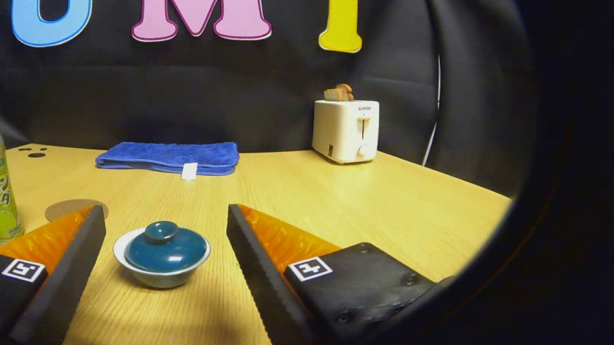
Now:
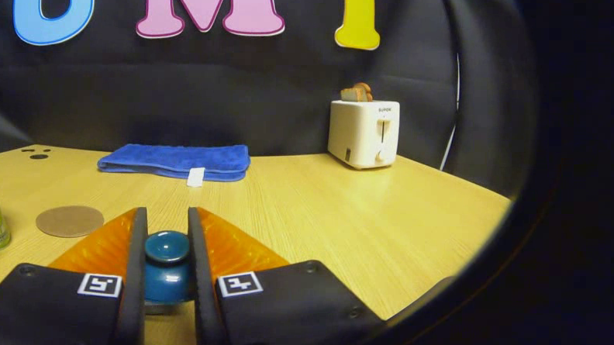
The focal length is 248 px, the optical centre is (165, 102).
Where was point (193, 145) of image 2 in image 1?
[185, 142]
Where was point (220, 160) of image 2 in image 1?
[211, 156]
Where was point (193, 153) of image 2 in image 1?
[185, 149]
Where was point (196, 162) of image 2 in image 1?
[189, 158]
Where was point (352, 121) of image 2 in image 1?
[334, 119]
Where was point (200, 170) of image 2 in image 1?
[193, 166]
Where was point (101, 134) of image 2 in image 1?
[95, 133]
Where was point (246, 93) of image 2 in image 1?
[235, 93]
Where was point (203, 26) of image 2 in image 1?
[195, 31]
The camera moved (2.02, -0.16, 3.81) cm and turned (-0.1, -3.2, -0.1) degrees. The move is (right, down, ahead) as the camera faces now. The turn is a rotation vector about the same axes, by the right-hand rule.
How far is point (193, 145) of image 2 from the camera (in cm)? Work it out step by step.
In image 1: (185, 142)
Lens distortion: too large to triangulate
Depth ≈ 68.2 cm
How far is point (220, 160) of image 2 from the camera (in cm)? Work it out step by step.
In image 1: (211, 156)
Lens distortion: too large to triangulate
Depth ≈ 54.7 cm
